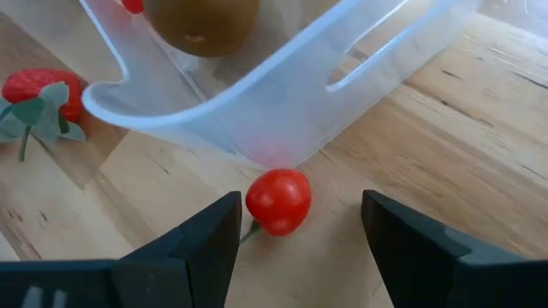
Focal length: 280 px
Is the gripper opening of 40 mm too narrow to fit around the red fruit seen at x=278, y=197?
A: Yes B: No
B
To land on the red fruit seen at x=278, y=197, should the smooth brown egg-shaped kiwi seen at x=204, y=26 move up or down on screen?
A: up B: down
B
